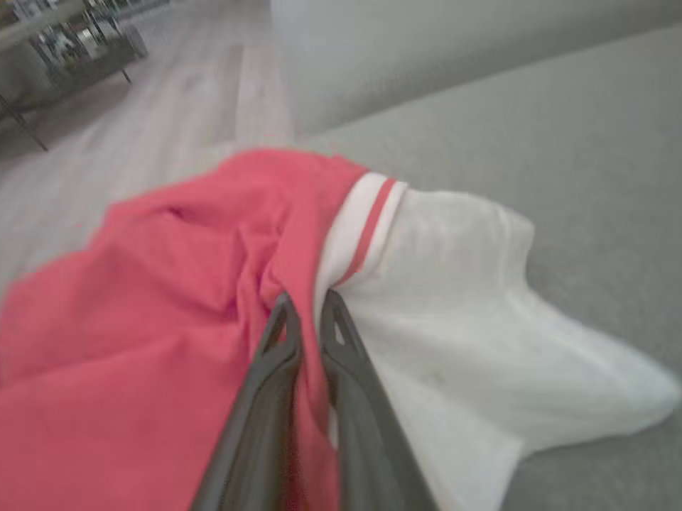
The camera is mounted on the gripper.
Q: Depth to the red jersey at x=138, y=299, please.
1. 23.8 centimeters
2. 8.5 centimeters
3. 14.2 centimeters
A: 3
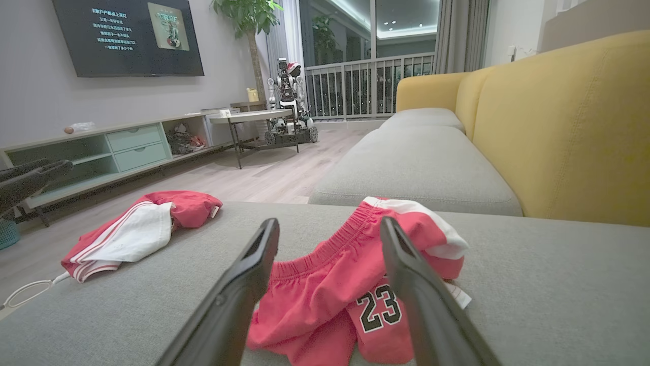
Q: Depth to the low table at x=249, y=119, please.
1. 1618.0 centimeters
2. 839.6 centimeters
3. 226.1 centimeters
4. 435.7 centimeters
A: 3
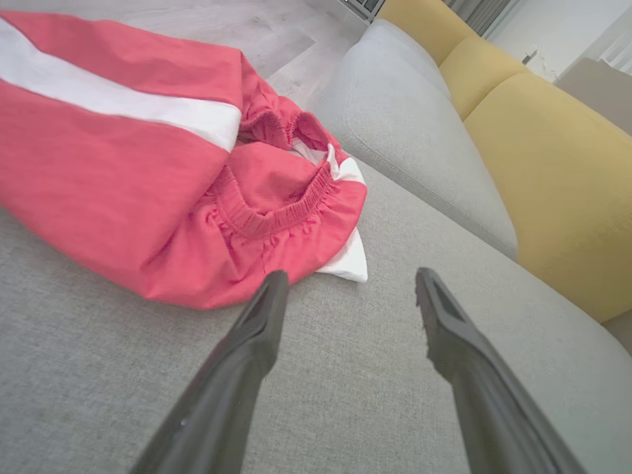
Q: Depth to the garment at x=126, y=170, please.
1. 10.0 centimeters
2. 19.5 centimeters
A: 2
